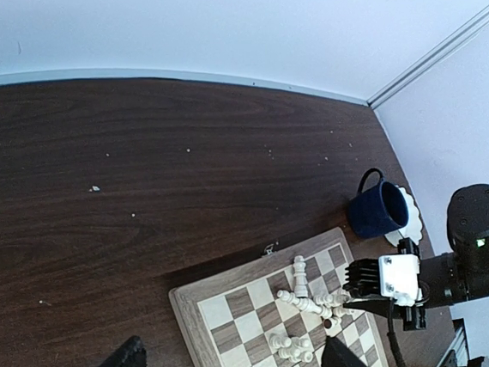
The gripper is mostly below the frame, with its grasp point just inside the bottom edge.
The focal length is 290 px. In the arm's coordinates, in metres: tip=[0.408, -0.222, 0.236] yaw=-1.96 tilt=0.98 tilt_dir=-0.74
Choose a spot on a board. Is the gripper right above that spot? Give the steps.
Board: at (228, 313)
Where the gripper would land: (138, 339)
Offset right in the picture ≈ 0.095 m
Offset up in the picture ≈ 0.036 m
Picture right, in the arm's axes = (cos(yaw), sin(yaw)) = (cos(-1.96), sin(-1.96)) = (-0.379, -0.925)
Picture up, in the arm's axes = (-sin(yaw), cos(yaw)) = (0.925, -0.379)
Move = offset right · picture right + offset up · picture up = 0.095 · (-0.379, -0.925) + 0.036 · (0.925, -0.379) = (-0.003, -0.102) m
Target = tip + move = (0.408, -0.222) + (-0.003, -0.102) = (0.405, -0.324) m
Distance to move = √((-0.003)² + (-0.102)²) = 0.102 m
Lined up (within 0.02 m)? 0.102 ≥ 0.02, so no
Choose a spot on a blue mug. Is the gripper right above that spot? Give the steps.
Blue mug: at (377, 211)
Where the gripper would land: (138, 339)
Offset right in the picture ≈ 0.342 m
Offset up in the picture ≈ 0.192 m
Picture right, in the arm's axes = (cos(yaw), sin(yaw)) = (cos(-1.96), sin(-1.96)) = (-0.379, -0.925)
Picture up, in the arm's axes = (-sin(yaw), cos(yaw)) = (0.925, -0.379)
Move = offset right · picture right + offset up · picture up = 0.342 · (-0.379, -0.925) + 0.192 · (0.925, -0.379) = (0.048, -0.389) m
Target = tip + move = (0.408, -0.222) + (0.048, -0.389) = (0.456, -0.611) m
Distance to move = √(0.048² + (-0.389)²) = 0.392 m
Lined up (within 0.02 m)? 0.392 ≥ 0.02, so no
